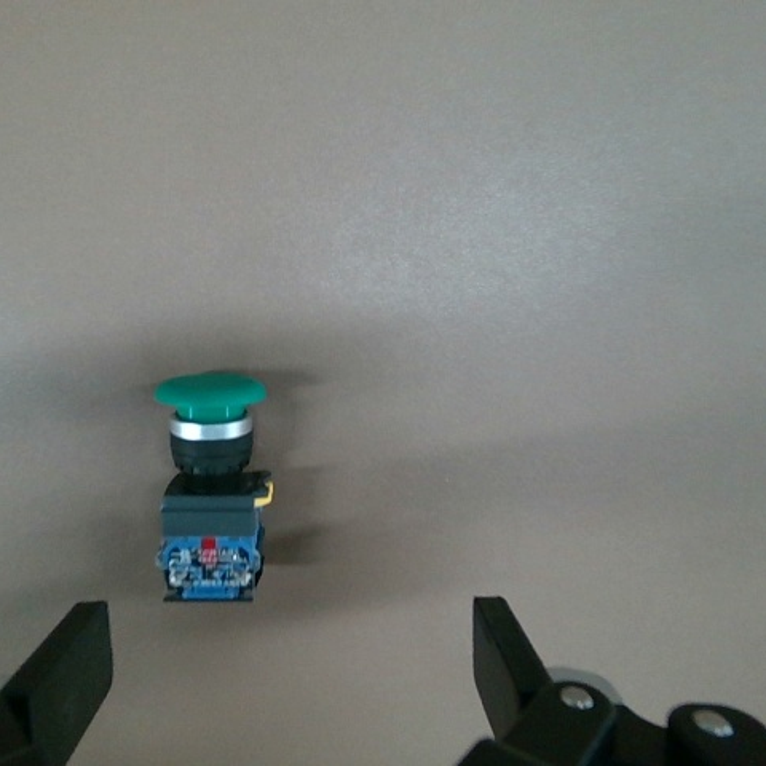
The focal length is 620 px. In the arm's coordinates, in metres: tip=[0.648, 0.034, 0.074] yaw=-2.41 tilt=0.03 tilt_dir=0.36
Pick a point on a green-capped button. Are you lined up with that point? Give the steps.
Green-capped button: pixel (209, 398)
Where the gripper would land: (309, 512)
Gap right in the picture ≈ -0.034 m
Gap up in the picture ≈ 0.049 m
Picture right, in the arm's axes = (cos(yaw), sin(yaw)) = (cos(-2.41), sin(-2.41)) = (-0.744, -0.668)
Picture up, in the arm's axes = (-sin(yaw), cos(yaw)) = (0.668, -0.744)
Move = gap right · picture right + gap up · picture up = -0.034 · (-0.744, -0.668) + 0.049 · (0.668, -0.744) = (0.058, -0.014) m
New position = tip + move = (0.648, 0.034) + (0.058, -0.014) = (0.706, 0.020) m
Length of the move = √(0.058² + (-0.014)²) = 0.060 m
Lined up (within 0.02 m)? 0.060 ≥ 0.02, so no
